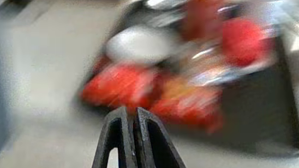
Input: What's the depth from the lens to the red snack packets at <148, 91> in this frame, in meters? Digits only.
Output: 0.515
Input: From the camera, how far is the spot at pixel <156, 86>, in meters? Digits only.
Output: 0.528
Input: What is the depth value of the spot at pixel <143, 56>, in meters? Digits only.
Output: 0.590
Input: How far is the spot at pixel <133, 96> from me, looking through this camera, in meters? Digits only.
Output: 0.500
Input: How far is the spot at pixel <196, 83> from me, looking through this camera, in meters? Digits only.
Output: 0.533
